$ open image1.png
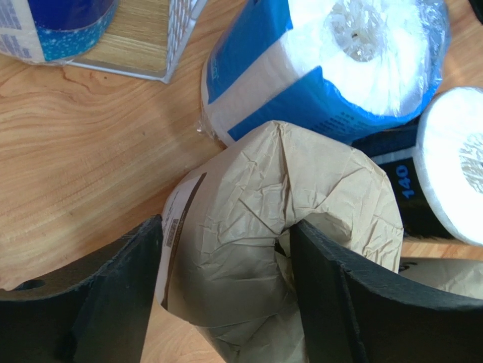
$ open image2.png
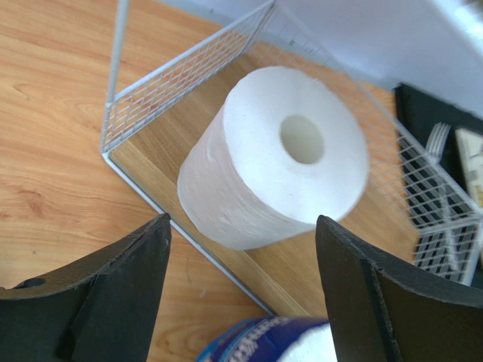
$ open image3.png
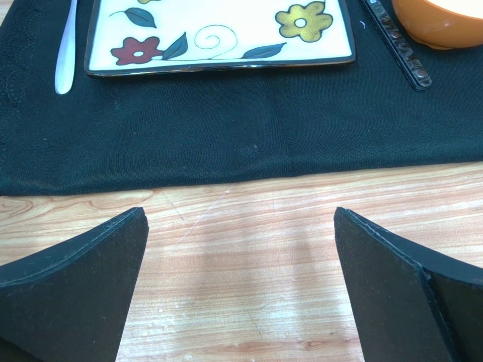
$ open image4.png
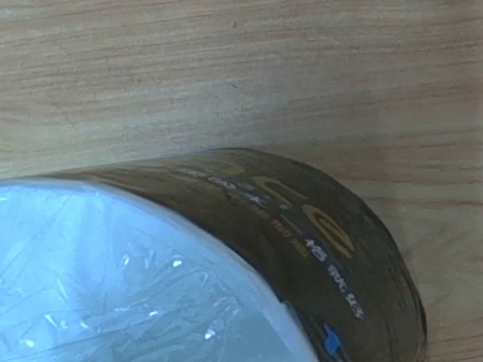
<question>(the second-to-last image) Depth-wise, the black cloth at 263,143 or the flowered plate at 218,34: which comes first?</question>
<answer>the black cloth</answer>
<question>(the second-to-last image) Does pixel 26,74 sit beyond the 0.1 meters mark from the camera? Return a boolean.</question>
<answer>true</answer>
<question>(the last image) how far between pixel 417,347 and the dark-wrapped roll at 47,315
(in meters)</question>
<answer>0.105 meters</answer>
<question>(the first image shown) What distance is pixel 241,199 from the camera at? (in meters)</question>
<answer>0.130 meters</answer>
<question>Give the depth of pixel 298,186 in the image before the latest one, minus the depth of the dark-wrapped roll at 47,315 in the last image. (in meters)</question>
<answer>0.119 meters</answer>
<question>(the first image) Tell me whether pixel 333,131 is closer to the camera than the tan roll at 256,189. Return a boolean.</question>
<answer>false</answer>
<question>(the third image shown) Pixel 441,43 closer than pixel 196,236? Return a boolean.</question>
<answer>false</answer>
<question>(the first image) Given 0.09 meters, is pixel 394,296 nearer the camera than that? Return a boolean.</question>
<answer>true</answer>
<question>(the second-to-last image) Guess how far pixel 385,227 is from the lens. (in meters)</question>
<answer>0.216 meters</answer>
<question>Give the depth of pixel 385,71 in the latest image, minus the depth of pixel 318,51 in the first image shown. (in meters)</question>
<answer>0.054 meters</answer>
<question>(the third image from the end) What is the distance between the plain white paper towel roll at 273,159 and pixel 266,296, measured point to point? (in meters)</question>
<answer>0.133 meters</answer>
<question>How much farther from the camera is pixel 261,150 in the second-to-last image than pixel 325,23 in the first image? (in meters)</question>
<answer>0.072 meters</answer>
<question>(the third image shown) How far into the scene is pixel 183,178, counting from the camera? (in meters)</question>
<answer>0.222 meters</answer>
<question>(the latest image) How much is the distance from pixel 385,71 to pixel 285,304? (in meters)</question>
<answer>0.111 meters</answer>
